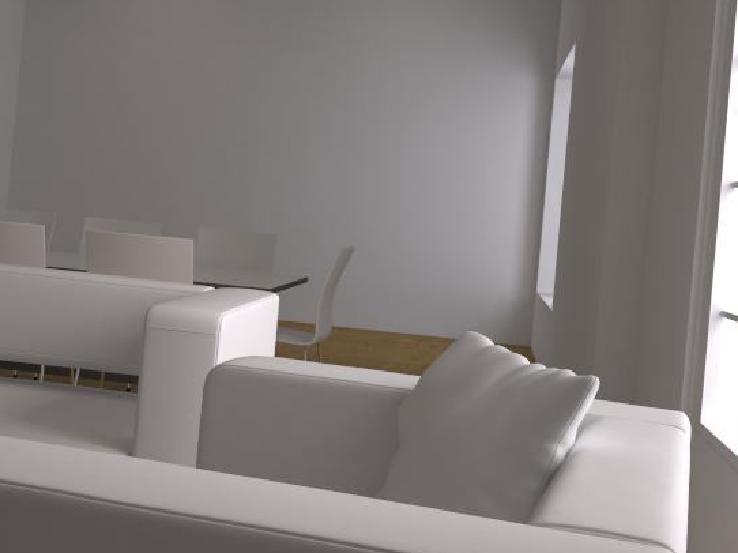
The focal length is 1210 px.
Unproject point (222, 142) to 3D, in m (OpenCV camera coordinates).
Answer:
(-1.41, -1.29, 11.51)

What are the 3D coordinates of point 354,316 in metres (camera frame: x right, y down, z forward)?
(-0.14, 0.38, 11.47)

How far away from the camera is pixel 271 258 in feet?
23.1

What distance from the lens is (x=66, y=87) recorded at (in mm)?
11624

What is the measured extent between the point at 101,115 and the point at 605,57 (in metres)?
6.59

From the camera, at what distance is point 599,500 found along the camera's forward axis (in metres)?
1.25

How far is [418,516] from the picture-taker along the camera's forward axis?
1109mm

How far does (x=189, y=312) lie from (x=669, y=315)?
8.26 feet

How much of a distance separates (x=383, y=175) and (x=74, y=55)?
3.27m

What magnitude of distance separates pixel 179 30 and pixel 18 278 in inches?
333

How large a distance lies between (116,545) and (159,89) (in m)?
10.8

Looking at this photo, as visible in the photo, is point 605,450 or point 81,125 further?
point 81,125

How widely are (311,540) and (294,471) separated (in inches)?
38.1

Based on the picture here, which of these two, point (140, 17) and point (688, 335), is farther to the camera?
point (140, 17)

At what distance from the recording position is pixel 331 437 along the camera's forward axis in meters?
1.97

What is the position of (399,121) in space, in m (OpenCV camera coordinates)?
(0.29, -1.46, 11.34)

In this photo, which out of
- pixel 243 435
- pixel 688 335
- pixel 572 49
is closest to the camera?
pixel 243 435

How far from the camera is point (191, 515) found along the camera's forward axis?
1.06m

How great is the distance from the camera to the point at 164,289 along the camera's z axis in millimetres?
3392

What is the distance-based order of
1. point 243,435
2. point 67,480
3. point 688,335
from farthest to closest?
point 688,335 → point 243,435 → point 67,480

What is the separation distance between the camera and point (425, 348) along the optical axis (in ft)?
33.9

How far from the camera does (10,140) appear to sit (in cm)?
1163
